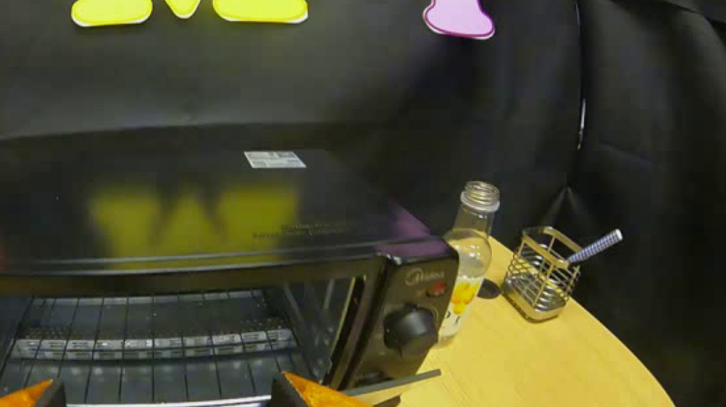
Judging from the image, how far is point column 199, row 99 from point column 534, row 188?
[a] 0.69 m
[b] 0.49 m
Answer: [a] 0.69 m
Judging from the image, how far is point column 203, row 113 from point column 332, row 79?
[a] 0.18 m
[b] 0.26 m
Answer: [a] 0.18 m
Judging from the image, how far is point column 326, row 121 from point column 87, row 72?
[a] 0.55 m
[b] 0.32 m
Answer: [b] 0.32 m
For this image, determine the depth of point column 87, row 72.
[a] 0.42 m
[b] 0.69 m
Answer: [a] 0.42 m
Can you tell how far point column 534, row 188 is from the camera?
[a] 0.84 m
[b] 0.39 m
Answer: [a] 0.84 m
